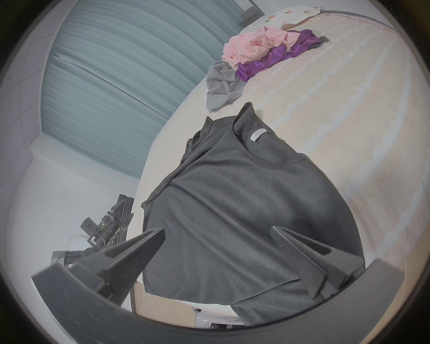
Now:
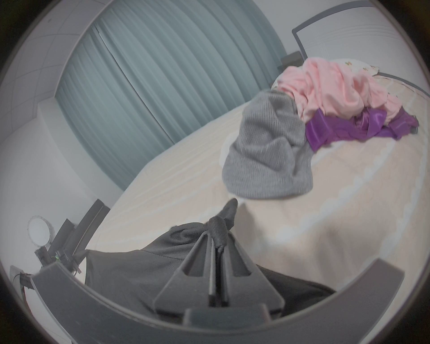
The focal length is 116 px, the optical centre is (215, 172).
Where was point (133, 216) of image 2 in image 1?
[163, 163]
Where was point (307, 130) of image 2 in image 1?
[238, 73]
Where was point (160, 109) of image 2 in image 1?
[147, 95]
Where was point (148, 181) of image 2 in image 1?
[163, 146]
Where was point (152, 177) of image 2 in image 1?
[165, 142]
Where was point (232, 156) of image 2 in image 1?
[208, 97]
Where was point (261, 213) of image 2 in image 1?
[224, 111]
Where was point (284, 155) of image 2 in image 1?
[225, 87]
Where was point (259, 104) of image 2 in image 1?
[211, 71]
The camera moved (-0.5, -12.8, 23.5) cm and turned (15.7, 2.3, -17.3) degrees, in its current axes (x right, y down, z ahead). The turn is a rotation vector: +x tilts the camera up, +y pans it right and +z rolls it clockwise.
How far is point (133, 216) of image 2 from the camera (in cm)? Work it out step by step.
Same point in image 1: (163, 163)
Lens distortion: too large to triangulate
Depth ≈ 34.0 cm
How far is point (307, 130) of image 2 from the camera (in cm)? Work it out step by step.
Same point in image 1: (238, 73)
Lens distortion: too large to triangulate
Depth ≈ 14.5 cm
